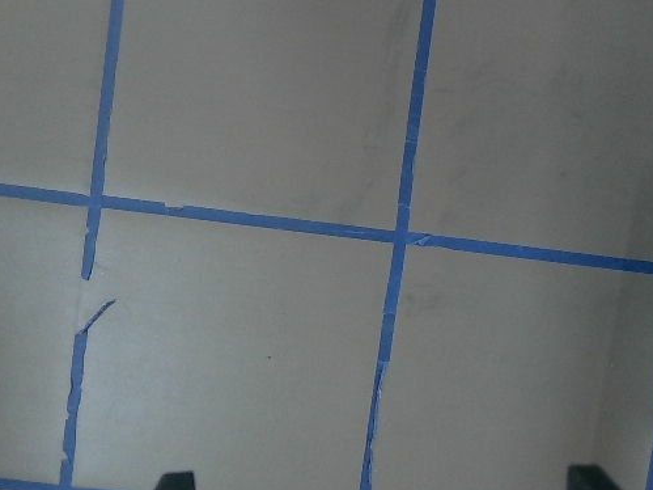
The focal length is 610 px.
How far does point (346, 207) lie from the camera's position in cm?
48.9

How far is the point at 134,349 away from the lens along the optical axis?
49.1 centimetres

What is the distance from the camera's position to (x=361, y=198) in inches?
19.23

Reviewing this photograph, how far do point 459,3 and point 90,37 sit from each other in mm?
291

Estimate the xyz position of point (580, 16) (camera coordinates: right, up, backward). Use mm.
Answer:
(201, 181, -485)

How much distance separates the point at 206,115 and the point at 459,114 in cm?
20.1

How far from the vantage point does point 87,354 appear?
491 millimetres

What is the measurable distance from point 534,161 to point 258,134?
222mm

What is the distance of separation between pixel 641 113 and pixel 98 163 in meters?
0.435

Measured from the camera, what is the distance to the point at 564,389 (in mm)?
495

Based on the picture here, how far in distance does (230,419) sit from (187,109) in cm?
25.2

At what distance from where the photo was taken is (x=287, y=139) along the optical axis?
48.7 centimetres

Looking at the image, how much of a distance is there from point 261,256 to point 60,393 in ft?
0.647

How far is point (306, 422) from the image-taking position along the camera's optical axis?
49.4 cm

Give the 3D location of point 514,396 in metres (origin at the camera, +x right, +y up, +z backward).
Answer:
(0.155, -0.124, -0.495)

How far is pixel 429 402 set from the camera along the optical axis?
494 mm

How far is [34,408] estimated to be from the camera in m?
0.492

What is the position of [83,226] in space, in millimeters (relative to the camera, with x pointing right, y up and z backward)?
(-194, 15, -488)
